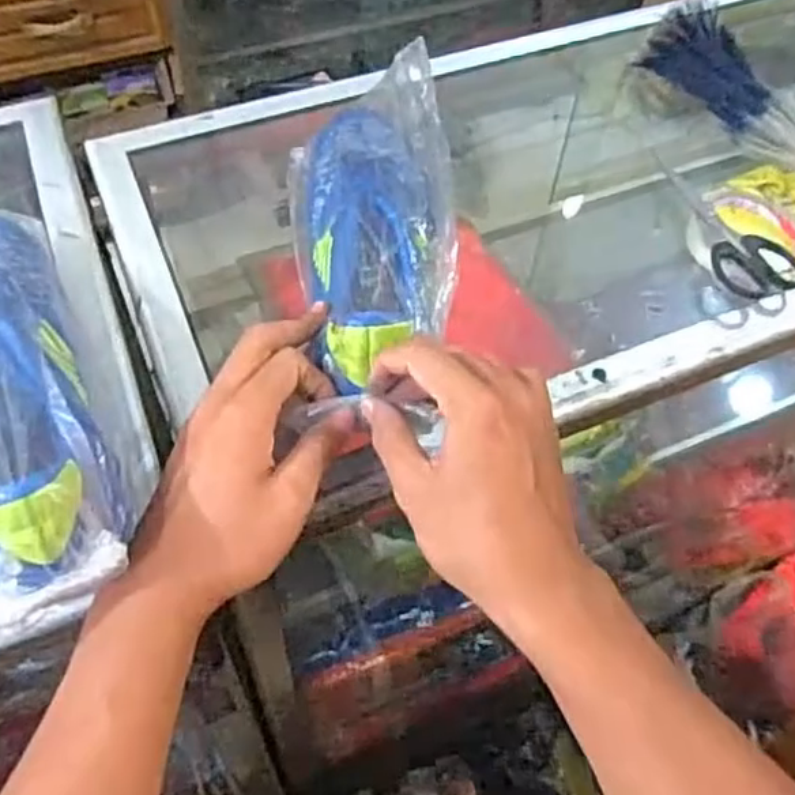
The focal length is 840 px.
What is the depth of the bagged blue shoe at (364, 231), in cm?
53.4
